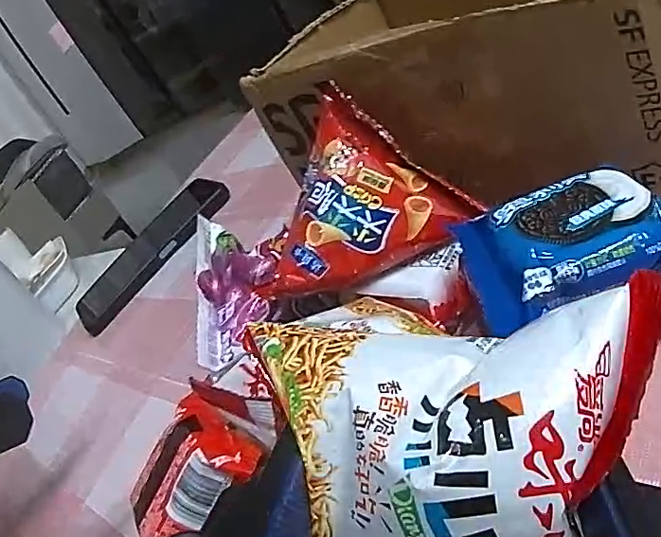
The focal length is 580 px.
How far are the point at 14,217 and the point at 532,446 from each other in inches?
67.92

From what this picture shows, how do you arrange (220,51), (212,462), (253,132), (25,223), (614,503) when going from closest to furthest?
(614,503) < (212,462) < (253,132) < (25,223) < (220,51)

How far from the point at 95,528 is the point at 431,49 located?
0.32 m

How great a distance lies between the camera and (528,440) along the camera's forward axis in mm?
90

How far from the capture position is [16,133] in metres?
3.73

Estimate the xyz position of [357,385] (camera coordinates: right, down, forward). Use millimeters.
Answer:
(5, 22, 108)

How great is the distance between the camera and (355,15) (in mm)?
388

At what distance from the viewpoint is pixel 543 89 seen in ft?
0.71

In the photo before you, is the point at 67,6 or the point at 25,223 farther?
the point at 67,6

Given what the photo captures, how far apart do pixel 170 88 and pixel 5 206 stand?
201.8cm

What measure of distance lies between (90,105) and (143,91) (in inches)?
20.70

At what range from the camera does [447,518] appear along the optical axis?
95 millimetres

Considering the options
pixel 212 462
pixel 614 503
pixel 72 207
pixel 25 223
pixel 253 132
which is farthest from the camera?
pixel 72 207

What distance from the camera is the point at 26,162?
205.3 centimetres

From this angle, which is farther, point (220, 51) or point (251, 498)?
point (220, 51)

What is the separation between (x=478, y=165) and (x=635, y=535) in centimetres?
21.0

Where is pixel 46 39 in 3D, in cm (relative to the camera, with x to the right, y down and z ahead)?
(-196.7, -151.1, 334.5)

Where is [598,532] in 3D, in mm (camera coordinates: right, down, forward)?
(44, 45, 82)

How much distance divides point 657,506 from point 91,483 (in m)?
0.35

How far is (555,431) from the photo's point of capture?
8.9 centimetres

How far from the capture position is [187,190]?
0.60m

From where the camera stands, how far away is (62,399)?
1.487 ft

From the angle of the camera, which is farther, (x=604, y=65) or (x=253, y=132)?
(x=253, y=132)
